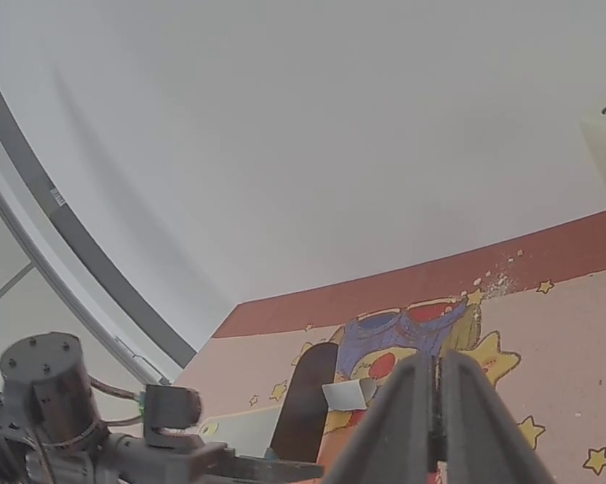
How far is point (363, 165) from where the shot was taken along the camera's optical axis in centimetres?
51.1

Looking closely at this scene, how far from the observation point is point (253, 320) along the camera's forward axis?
35.45 inches

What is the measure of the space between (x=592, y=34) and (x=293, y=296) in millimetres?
730

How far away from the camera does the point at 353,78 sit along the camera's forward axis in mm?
430

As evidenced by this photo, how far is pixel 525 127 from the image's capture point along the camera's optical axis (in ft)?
1.114

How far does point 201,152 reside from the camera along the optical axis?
28.45 inches

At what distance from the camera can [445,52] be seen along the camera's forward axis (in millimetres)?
341

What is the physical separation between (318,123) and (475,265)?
11.33 inches

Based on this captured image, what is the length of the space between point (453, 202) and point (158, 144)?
626mm

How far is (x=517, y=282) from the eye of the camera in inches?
15.05

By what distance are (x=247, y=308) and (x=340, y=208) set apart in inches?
19.49

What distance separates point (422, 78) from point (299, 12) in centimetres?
17.5

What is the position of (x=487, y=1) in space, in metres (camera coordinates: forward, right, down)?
(0.281, 0.162, -0.228)

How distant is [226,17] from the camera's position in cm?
48.6

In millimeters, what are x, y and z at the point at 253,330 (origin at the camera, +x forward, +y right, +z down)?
(851, -109, 188)

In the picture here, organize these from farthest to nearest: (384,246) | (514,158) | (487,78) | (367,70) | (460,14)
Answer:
(384,246) > (367,70) > (514,158) > (487,78) > (460,14)

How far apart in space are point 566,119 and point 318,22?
1.014 feet

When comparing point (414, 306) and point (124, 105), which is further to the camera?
point (124, 105)

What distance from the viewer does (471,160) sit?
0.405m

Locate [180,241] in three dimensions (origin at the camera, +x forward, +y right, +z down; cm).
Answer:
(104.5, -32.3, 0.5)

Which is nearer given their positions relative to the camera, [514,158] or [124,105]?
[514,158]

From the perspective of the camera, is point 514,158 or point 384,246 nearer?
point 514,158

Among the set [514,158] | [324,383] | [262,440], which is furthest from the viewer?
[262,440]
